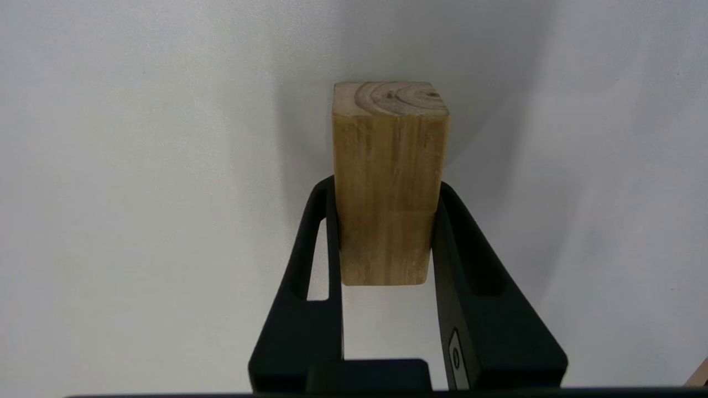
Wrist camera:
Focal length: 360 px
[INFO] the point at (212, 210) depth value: 141 millimetres
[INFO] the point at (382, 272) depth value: 113 millimetres
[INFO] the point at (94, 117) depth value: 122 millimetres
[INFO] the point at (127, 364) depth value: 196 millimetres
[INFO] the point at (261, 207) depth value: 139 millimetres
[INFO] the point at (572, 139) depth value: 122 millimetres
